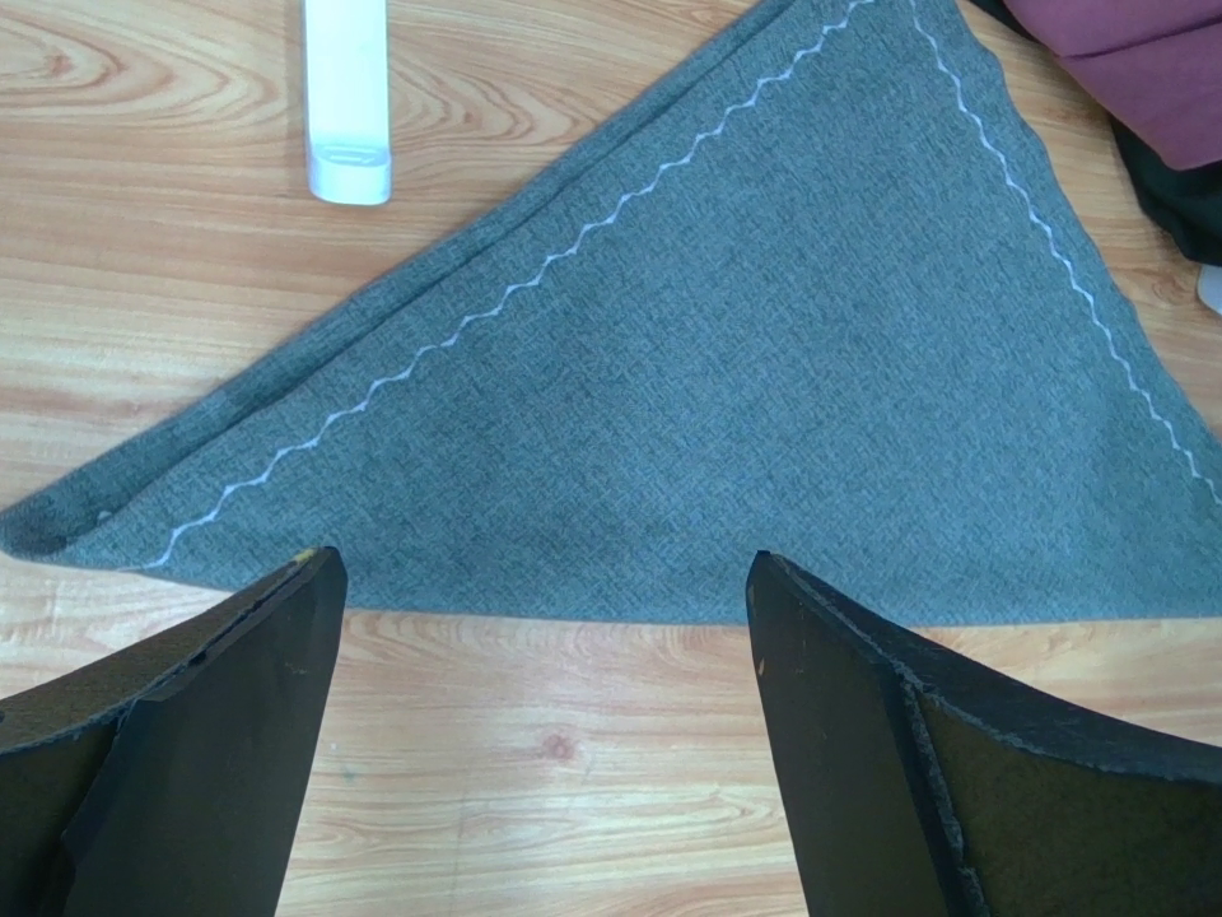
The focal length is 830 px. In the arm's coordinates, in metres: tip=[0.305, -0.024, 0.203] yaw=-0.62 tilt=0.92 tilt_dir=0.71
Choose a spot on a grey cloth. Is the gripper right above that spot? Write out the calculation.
Grey cloth: pixel (777, 341)
Going straight down, the gripper lands at: (407, 515)
Gap right in the image ≈ 0.170 m
Gap up in the image ≈ 0.079 m
Image right, in the arm's axes = (cos(yaw), sin(yaw)) = (cos(-0.62), sin(-0.62)) = (0.814, -0.581)
Image up, in the arm's axes = (-sin(yaw), cos(yaw)) = (0.581, 0.814)
Move = gap right × image right + gap up × image up = 0.170 × (0.814, -0.581) + 0.079 × (0.581, 0.814) = (0.184, -0.034) m
New position = tip + move = (0.305, -0.024) + (0.184, -0.034) = (0.489, -0.058) m
Distance to move = √(0.184² + (-0.034)²) = 0.187 m
Lined up (within 0.02 m)? 0.187 ≥ 0.02, so no
